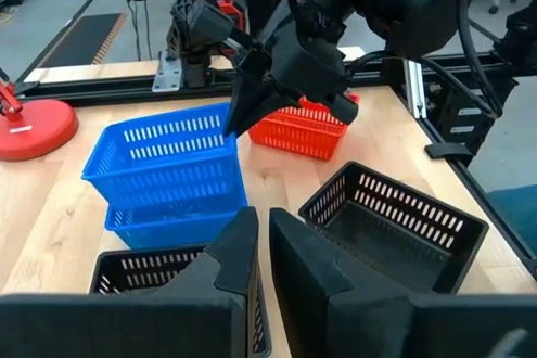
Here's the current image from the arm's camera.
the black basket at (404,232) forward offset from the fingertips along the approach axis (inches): 10.1
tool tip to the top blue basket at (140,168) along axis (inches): 9.0
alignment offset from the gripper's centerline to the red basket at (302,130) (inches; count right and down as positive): 3.3, 2.5
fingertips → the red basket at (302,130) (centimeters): 38.7
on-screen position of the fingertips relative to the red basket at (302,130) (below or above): below
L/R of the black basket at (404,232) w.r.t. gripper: right
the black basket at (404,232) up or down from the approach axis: down
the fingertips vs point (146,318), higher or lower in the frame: higher
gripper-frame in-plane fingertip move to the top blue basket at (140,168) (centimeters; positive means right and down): -10.1, 6.6
